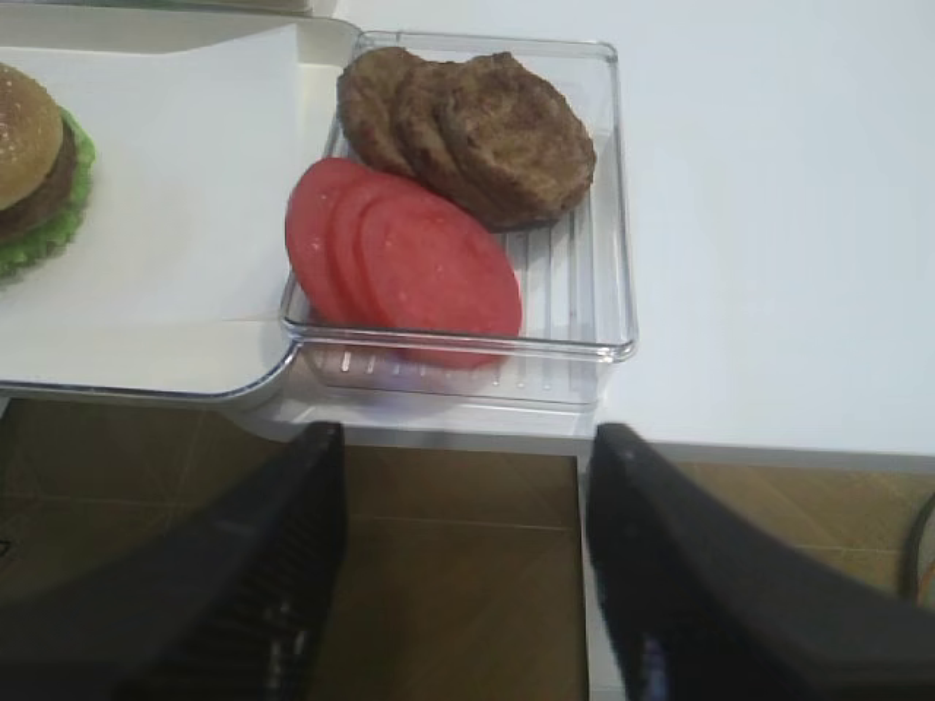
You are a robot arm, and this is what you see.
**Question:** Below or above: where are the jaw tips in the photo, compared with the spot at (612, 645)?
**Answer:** above

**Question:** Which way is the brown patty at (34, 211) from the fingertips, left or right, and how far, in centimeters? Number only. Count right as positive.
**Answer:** -18.9

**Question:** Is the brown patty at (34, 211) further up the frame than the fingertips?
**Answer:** yes

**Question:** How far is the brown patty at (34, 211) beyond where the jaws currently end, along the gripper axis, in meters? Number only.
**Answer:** 0.208

